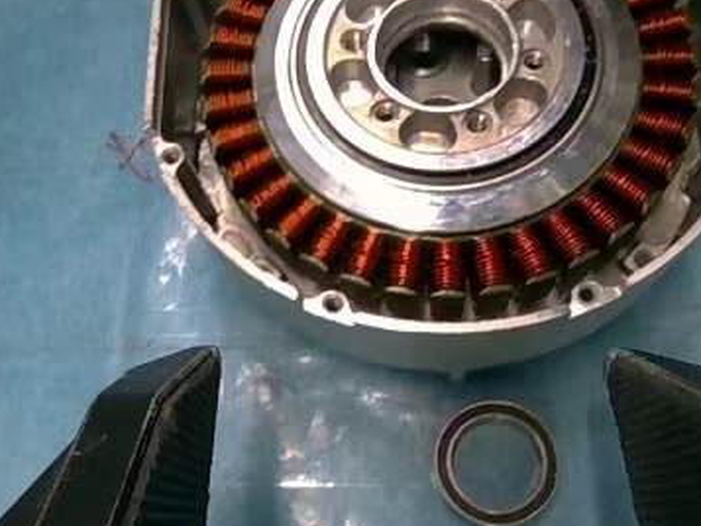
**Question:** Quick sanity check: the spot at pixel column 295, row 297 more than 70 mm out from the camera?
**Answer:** yep

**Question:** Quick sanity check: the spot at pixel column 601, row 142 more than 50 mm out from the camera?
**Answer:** yep

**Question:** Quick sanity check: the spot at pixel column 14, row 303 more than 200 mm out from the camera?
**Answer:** nope

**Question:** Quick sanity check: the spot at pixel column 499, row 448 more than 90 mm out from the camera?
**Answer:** yep

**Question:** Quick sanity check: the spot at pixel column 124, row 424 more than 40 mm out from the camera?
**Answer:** yep

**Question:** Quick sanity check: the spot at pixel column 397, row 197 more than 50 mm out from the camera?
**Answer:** yep

